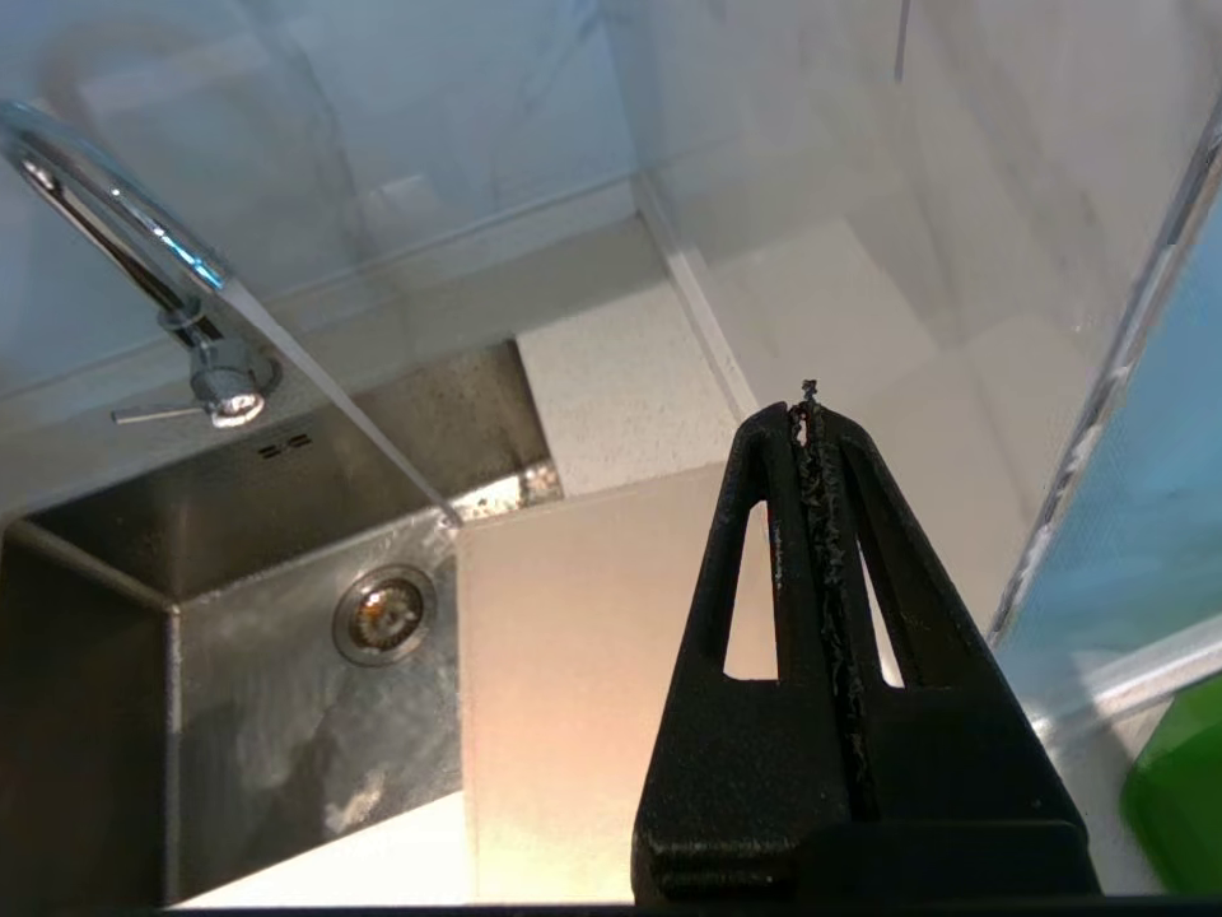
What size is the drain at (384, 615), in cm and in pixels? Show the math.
True size: about 11.1 cm
Edges: (384, 568), (384, 664)
Size in pixels = 664 - 568 = 96 px
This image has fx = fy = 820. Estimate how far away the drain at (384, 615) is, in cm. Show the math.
Distance = focal length * true size / size in pixels = 820 * 11.1 / 96 = 94.8 cm
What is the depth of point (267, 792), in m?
0.823
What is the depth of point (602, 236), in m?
0.884
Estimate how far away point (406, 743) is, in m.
0.820
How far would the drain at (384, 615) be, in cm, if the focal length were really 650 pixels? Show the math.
Distance = focal length * true size / size in pixels = 650 * 11.1 / 96 = 75.2 cm
